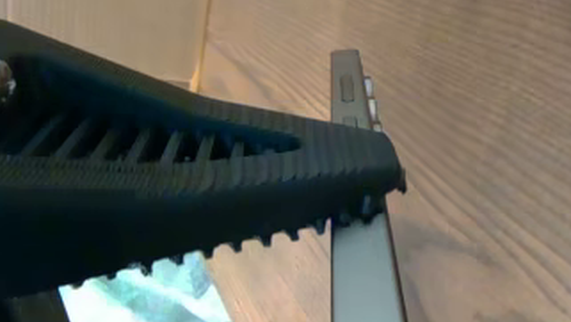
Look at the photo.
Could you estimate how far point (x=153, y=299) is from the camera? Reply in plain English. 90.8 cm or so.
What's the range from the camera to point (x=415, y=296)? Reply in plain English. The camera is 32.3 cm from point (x=415, y=296).
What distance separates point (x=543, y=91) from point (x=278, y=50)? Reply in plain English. That's roughly 31.7 cm.
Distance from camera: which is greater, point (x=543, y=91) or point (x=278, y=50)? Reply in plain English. That would be point (x=278, y=50).
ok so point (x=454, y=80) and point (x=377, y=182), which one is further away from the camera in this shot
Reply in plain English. My answer is point (x=454, y=80).
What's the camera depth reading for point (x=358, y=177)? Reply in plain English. I'd estimate 7.9 cm.
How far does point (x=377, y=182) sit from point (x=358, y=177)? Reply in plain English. The distance is about 0.3 cm.
